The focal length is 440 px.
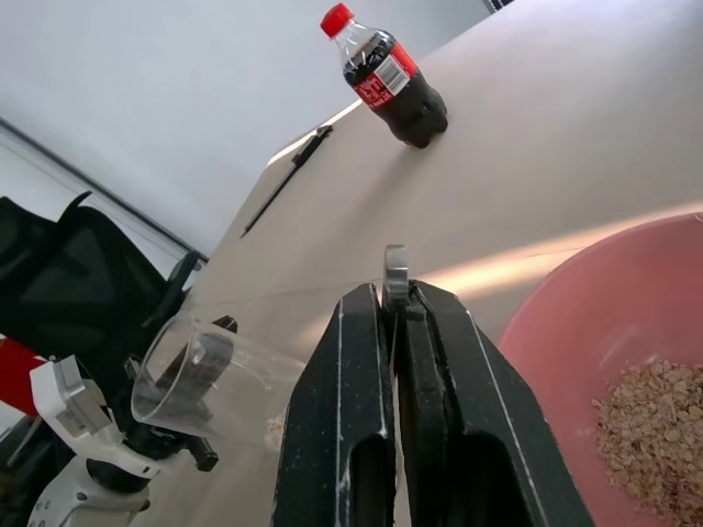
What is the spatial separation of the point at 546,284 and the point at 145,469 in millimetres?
307

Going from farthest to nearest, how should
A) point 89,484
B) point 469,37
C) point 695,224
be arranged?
point 469,37 → point 89,484 → point 695,224

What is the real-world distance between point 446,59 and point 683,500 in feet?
1.76

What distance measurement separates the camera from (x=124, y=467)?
1.040 ft

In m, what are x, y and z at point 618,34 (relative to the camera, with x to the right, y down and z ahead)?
(0.216, -0.181, 0.337)

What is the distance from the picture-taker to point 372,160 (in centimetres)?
53.3

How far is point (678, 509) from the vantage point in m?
0.15

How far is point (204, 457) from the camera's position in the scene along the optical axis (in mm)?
325

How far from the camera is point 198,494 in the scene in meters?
0.37

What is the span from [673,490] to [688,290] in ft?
0.25

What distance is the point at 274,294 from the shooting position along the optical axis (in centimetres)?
50.6

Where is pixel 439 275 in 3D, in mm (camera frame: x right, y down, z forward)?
(70, 8, 322)

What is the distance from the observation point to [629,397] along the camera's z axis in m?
0.18

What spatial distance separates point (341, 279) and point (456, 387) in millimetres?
362

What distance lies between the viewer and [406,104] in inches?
16.78

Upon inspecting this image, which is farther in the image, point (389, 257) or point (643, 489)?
point (643, 489)

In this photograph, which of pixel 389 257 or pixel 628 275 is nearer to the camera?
pixel 389 257

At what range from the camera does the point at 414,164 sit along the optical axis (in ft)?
1.49

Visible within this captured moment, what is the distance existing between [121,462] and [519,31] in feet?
1.80

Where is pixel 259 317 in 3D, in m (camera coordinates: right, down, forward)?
(-0.097, 0.061, 0.494)

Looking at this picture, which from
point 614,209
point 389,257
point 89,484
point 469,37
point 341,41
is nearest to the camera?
point 389,257

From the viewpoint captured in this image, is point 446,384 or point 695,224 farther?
point 695,224

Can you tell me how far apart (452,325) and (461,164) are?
34.3 cm
